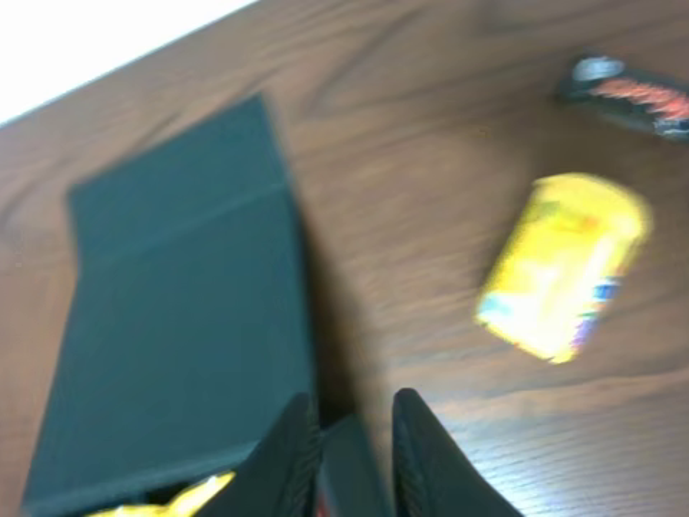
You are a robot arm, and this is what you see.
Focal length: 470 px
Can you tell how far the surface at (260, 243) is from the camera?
Somewhere near 32.3 cm.

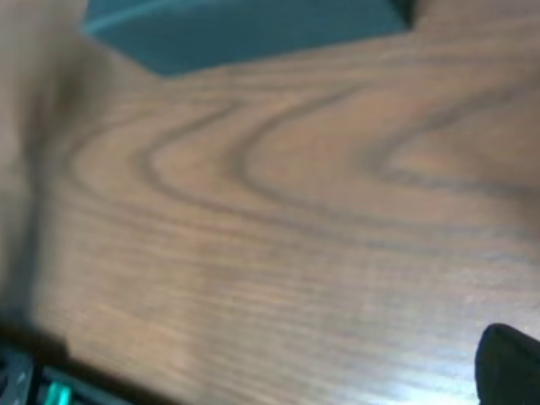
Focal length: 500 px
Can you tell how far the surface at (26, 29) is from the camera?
Somewhere near 56.3 cm.

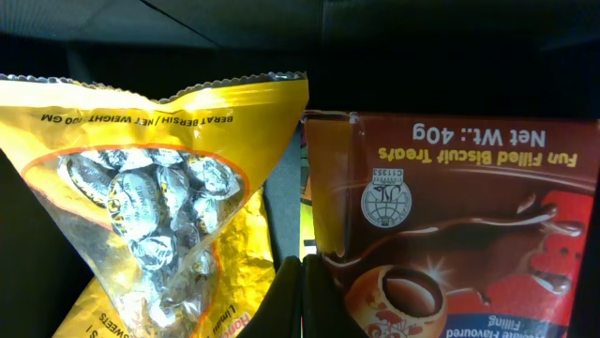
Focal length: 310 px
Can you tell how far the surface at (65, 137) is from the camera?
Somewhere near 9.8 cm.

